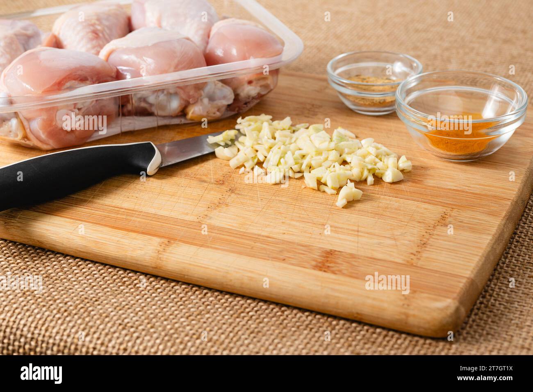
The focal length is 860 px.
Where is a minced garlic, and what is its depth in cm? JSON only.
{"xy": [308, 155], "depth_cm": 55.2}
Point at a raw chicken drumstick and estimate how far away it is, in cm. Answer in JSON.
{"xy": [161, 61], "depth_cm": 57.0}
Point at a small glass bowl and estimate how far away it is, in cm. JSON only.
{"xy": [461, 112], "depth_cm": 59.8}
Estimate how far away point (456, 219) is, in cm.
50.4
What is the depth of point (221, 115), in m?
0.612
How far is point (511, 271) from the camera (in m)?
0.482
